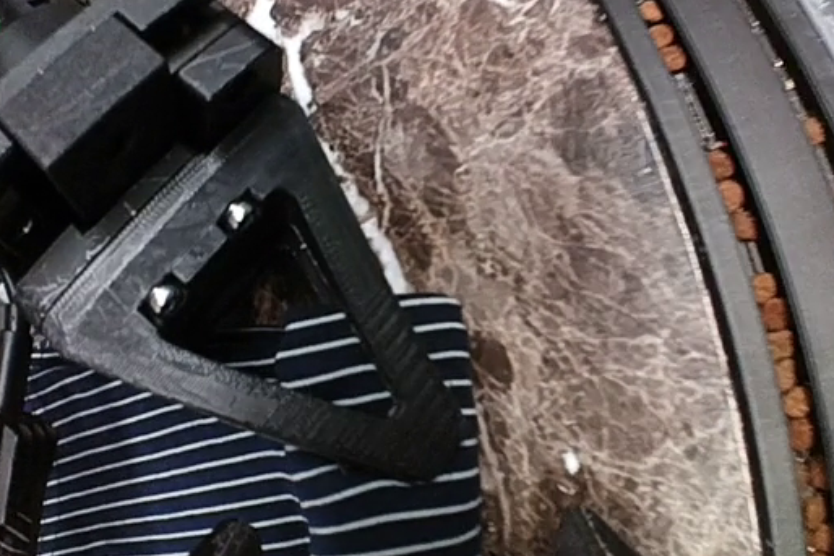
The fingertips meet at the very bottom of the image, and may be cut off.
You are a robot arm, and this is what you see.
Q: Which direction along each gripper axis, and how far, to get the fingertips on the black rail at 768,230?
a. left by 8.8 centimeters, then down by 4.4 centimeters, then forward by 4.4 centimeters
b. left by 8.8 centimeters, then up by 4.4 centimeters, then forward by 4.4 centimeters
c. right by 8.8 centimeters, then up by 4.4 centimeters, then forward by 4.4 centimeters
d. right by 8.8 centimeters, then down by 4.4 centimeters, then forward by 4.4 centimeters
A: c
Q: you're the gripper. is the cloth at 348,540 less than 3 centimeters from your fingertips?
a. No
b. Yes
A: b
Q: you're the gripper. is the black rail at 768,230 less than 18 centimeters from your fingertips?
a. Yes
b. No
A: a
